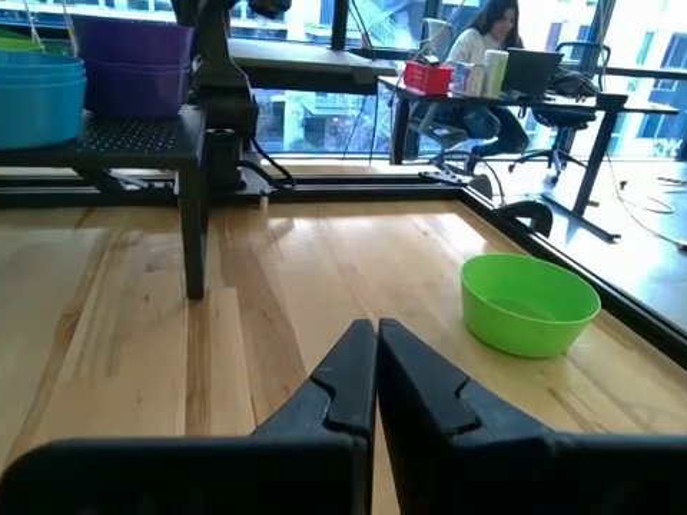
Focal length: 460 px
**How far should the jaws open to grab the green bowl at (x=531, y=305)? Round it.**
4 inches

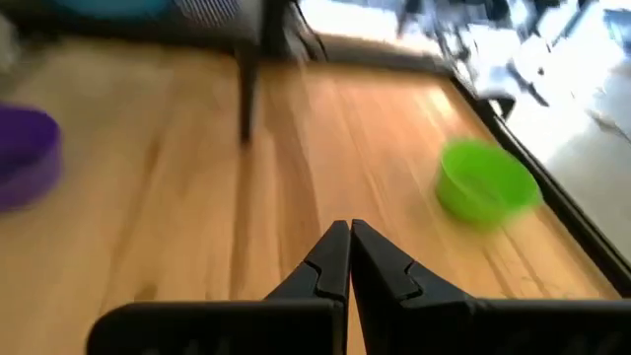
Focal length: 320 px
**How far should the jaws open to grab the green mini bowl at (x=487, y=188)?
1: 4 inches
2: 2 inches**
1

